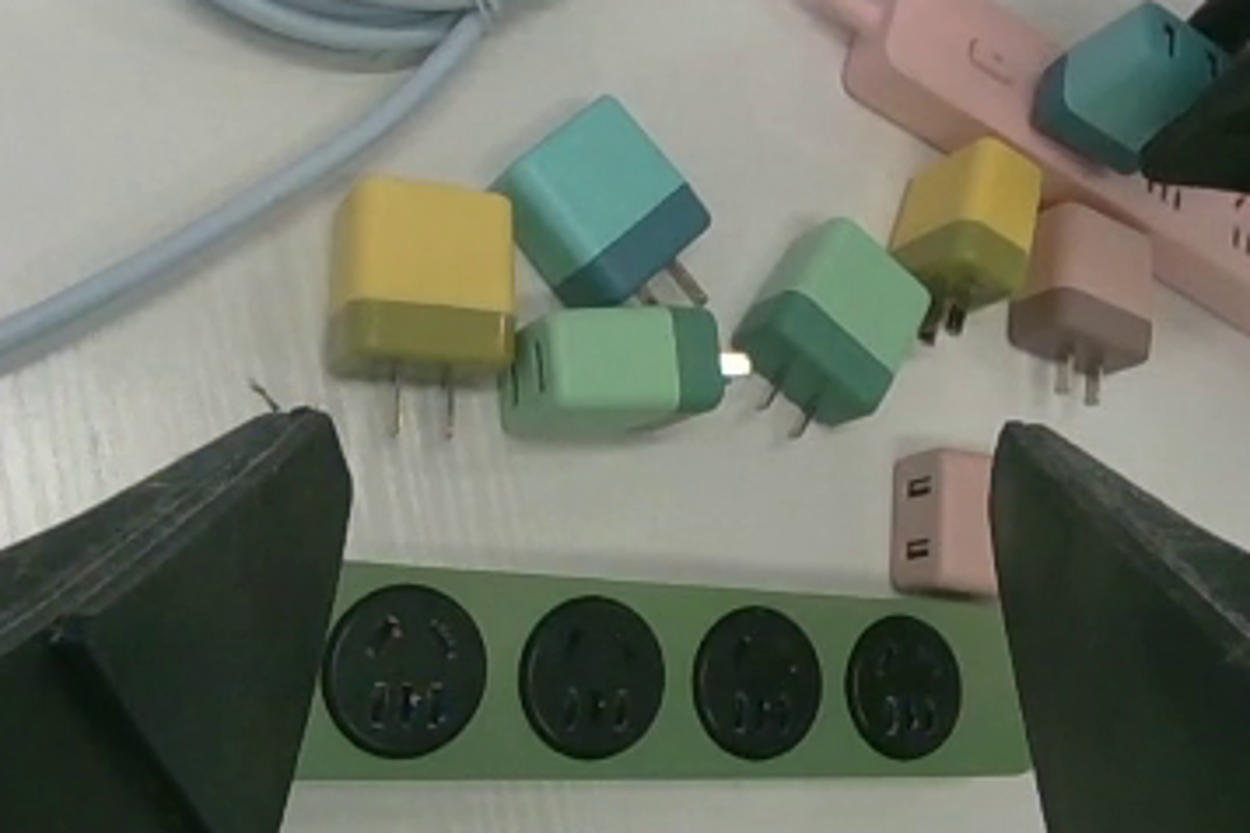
<question>Scanning upward from the bottom edge of the image, which of the teal cube charger at pixel x=1136, y=75 or the yellow cube charger at pixel x=964, y=222 do you hit last?</question>
<answer>the teal cube charger</answer>
<question>If an object sitting exactly at the photo's centre swapped places with the teal cube charger at pixel x=1136, y=75, which way would the teal cube charger at pixel x=1136, y=75 move, right or left?</question>
<answer>left</answer>
